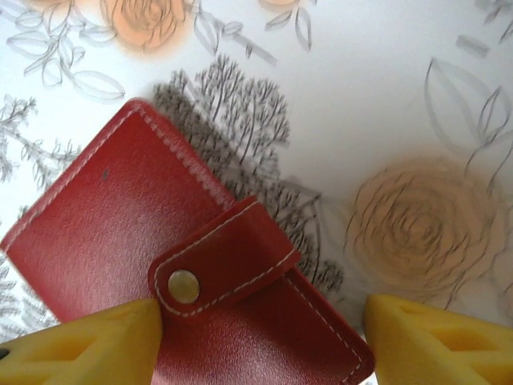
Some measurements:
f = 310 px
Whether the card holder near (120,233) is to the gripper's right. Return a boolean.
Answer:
false
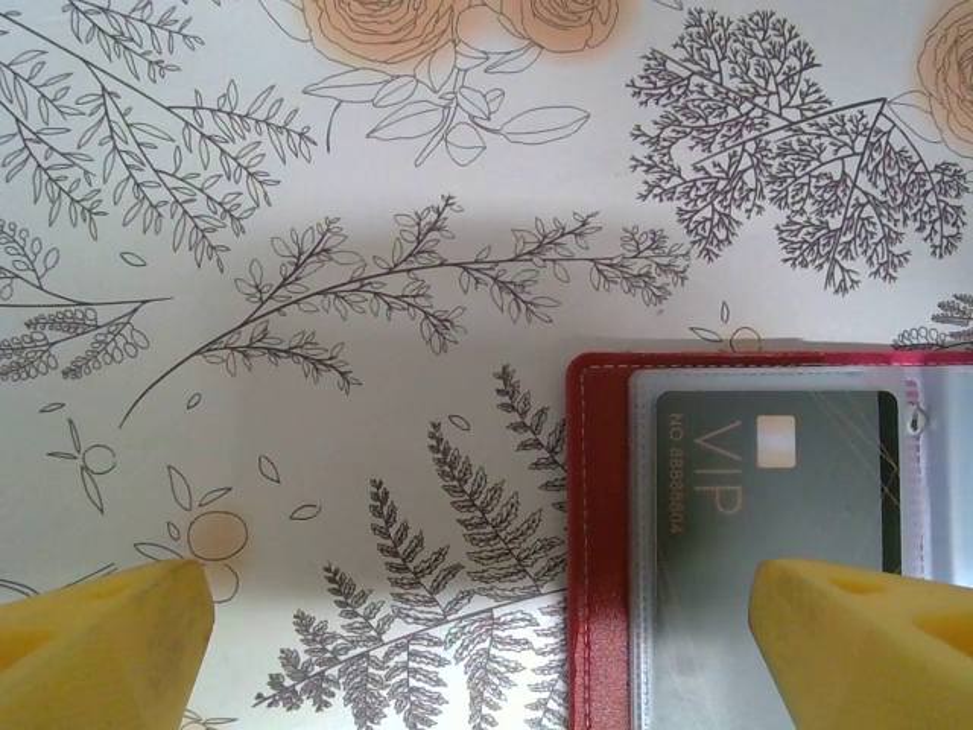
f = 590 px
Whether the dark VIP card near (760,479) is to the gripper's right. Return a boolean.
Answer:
true
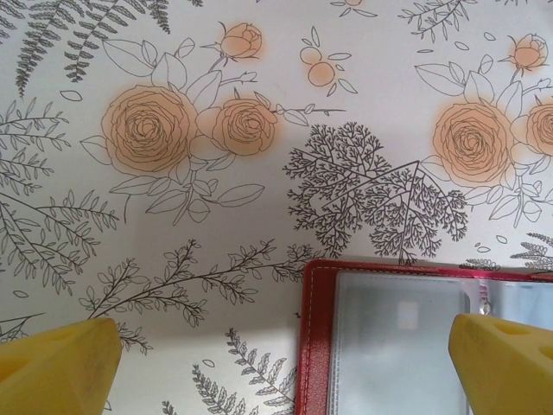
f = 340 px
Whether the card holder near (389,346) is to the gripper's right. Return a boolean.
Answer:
true
